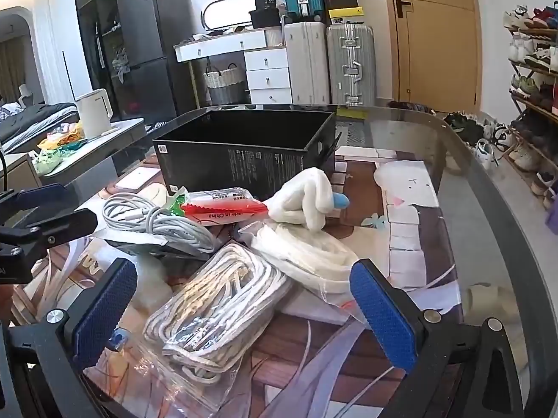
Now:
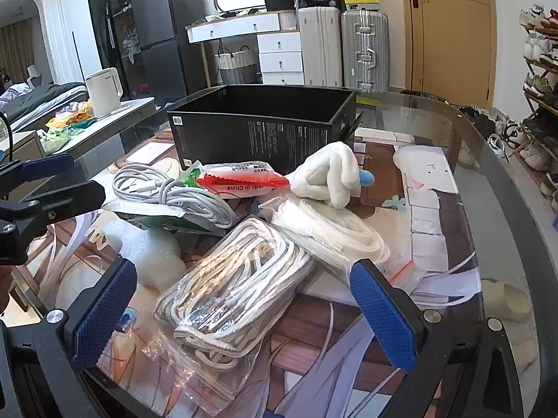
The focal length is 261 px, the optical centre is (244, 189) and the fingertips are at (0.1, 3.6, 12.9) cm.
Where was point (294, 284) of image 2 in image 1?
[272, 304]
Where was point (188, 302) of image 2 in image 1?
[174, 323]
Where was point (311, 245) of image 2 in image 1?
[287, 268]
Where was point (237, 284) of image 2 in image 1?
[218, 305]
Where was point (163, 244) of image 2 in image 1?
[150, 269]
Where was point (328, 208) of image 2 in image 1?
[305, 231]
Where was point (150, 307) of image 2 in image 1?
[140, 328]
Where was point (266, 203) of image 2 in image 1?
[246, 228]
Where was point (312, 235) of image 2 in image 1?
[288, 258]
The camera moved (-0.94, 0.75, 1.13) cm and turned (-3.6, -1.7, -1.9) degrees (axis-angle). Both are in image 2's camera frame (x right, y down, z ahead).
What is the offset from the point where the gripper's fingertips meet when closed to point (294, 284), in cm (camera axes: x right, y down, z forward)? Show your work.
In image 1: (272, 304)
Lens distortion: too large to triangulate
Depth by eye ≈ 13.9 cm
Right of the camera ≈ 2.9 cm
Down from the camera ≈ 5.4 cm
From the fingertips = (right, down, depth) - fingertips = (2.9, 5.4, 13.9) - (0.1, 3.6, 12.9) = (2.8, 1.8, 1.0) cm
Between the fingers? no
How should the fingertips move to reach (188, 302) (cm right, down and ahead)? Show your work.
In image 1: (174, 323)
Lens distortion: too large to triangulate
Depth by eye ≈ 13.1 cm
Right of the camera ≈ -3.1 cm
Down from the camera ≈ 6.2 cm
From the fingertips = (right, down, depth) - fingertips = (-3.1, 6.2, 13.1) - (0.1, 3.6, 12.9) = (-3.2, 2.6, 0.2) cm
Between the fingers? no
